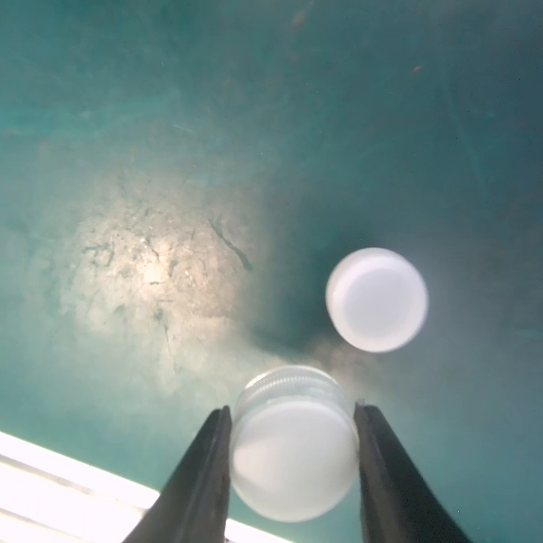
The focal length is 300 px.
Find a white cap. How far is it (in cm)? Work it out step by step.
Location: (377, 289)
Edges: (348, 255), (405, 344)
Size in pixels = √((405 - 348)² + (344 - 255)²) = 106 px
Actual size ≈ 4.2 cm
Depth = focal length × actual size / size in pixels = 300 × 4.2 / 106 = 11.9 cm
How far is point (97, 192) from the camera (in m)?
0.128
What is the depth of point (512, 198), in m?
0.131
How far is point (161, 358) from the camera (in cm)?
14.1
